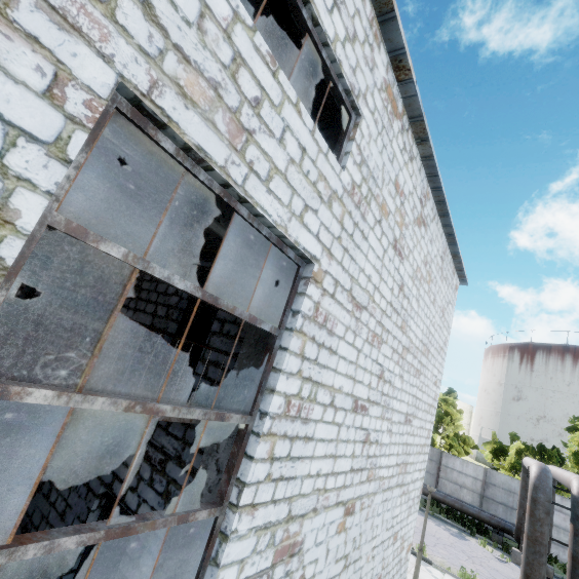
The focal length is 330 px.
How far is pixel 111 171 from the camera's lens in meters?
11.8

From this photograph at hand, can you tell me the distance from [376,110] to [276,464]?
5.55 m

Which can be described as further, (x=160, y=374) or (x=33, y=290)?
(x=33, y=290)

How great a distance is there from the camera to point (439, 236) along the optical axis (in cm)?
991

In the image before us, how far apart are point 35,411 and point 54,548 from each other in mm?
7563

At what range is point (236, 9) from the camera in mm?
2825

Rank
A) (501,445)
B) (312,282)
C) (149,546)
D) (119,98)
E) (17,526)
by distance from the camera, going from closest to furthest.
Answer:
(119,98)
(312,282)
(149,546)
(17,526)
(501,445)

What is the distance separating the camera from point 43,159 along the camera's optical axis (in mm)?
1860

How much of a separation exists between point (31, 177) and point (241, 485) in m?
3.56

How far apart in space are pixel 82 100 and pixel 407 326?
773 cm

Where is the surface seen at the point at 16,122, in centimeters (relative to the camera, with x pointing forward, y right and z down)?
(174, -150, -92)

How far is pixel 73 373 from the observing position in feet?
26.1

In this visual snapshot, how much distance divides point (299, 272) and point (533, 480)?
11.7m

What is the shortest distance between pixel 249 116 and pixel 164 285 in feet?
16.9

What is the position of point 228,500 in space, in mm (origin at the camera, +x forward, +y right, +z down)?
(3779, -684, 2352)

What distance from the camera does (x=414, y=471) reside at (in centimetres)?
1040

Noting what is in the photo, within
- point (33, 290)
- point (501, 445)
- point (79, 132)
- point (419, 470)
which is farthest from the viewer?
point (501, 445)

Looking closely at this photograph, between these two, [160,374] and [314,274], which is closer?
[314,274]

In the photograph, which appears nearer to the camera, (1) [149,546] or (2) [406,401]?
(1) [149,546]

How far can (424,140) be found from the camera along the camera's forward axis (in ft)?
23.1

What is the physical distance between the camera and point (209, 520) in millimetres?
3720

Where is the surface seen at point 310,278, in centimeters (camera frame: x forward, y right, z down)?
(434, 28, -15)

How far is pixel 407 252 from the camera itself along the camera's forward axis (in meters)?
7.51
